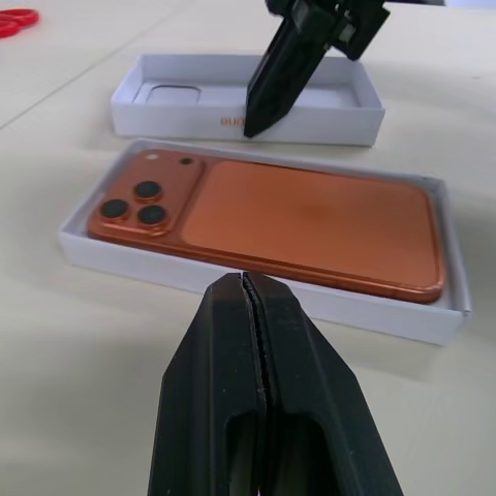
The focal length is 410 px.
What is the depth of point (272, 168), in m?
0.216
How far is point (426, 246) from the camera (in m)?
0.176
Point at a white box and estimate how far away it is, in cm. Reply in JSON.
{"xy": [173, 95], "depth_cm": 33.3}
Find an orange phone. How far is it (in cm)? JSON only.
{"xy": [225, 202], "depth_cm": 19.8}
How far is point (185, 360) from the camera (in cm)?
6.9
